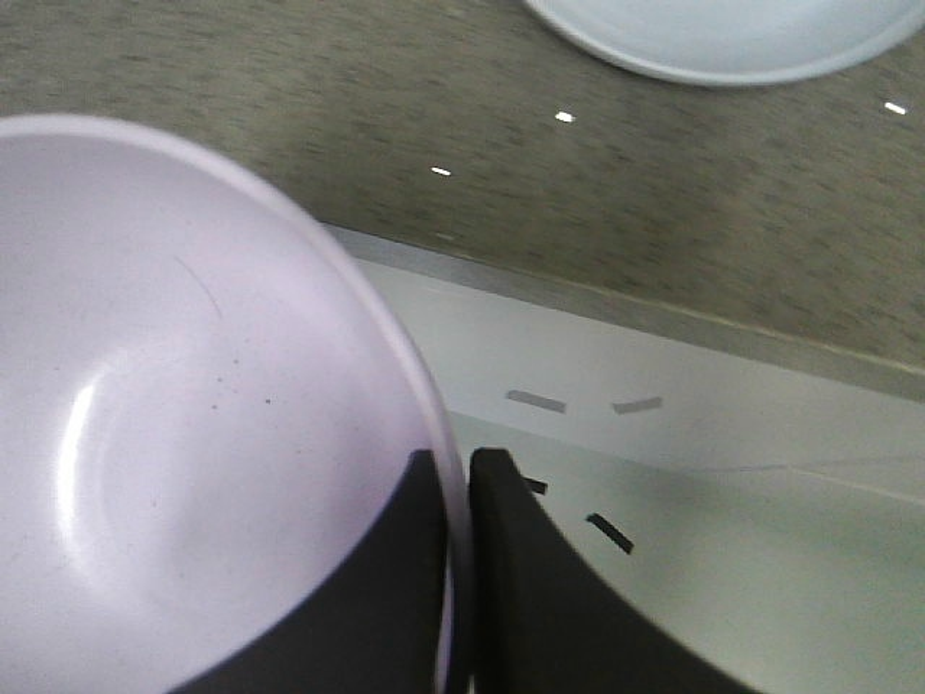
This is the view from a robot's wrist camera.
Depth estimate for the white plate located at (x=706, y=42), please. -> about 30.7 centimeters
